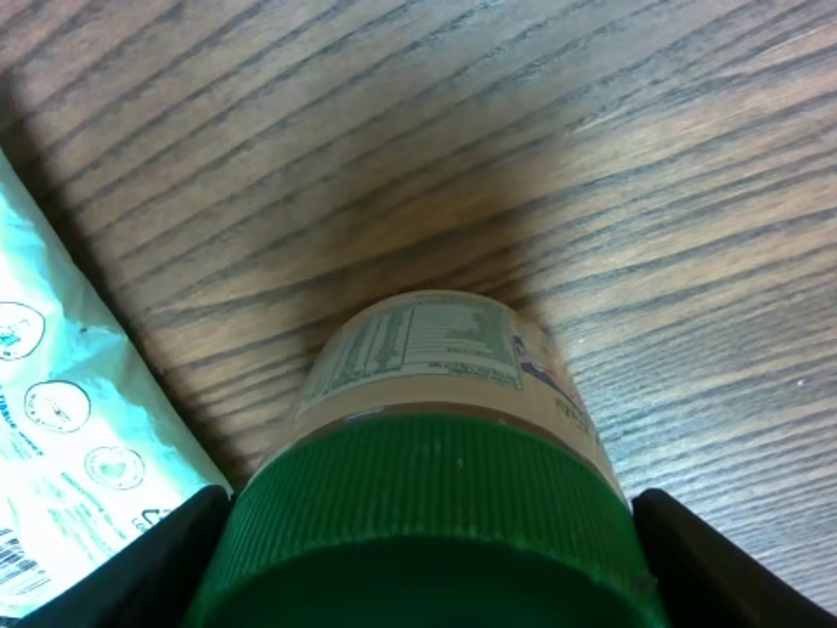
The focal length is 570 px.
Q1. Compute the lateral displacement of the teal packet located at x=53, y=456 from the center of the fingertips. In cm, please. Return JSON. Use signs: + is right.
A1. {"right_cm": -8.8}

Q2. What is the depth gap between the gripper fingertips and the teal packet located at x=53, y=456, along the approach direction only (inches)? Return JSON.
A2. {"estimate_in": 1.1}

